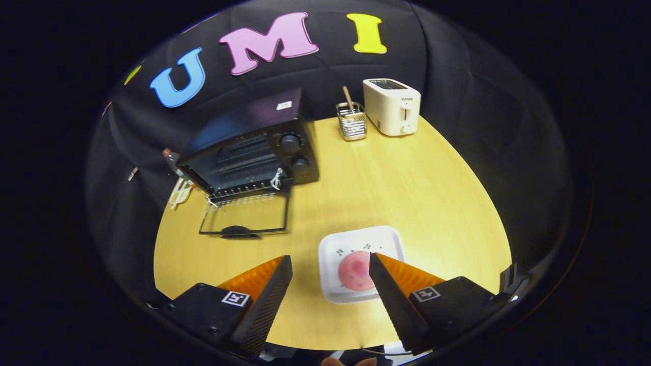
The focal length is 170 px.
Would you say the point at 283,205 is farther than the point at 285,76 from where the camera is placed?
No

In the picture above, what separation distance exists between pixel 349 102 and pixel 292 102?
21.4cm

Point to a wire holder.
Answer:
[351,122]

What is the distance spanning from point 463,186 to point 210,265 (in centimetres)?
70.0

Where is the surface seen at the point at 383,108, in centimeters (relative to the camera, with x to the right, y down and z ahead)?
(14.9, -26.2, 39.7)

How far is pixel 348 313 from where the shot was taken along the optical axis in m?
0.221

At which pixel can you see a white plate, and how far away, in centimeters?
(346, 244), 30.4 centimeters

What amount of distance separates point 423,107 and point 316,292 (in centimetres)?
109.9

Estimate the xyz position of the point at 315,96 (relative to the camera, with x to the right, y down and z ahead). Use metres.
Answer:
(-0.064, -0.464, 0.616)

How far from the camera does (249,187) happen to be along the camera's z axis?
39.3 cm

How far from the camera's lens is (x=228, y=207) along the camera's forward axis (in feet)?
1.392

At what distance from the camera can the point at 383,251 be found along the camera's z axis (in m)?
0.281

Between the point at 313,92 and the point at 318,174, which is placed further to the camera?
the point at 313,92

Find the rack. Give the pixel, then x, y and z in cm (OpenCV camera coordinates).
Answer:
[244, 190], at (-22.4, 0.3, 39.5)

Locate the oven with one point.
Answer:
[254, 147]

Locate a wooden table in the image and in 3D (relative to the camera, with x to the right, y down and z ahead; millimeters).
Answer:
[437,203], at (237, 35, 314)

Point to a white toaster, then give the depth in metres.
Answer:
(391, 107), 0.380 metres

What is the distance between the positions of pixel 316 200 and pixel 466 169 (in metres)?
0.417

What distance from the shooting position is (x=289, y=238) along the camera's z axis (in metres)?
0.339

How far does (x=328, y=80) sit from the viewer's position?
1.838 feet

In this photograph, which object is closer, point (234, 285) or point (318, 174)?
point (234, 285)

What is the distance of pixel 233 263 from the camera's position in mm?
318

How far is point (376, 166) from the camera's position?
0.409 m
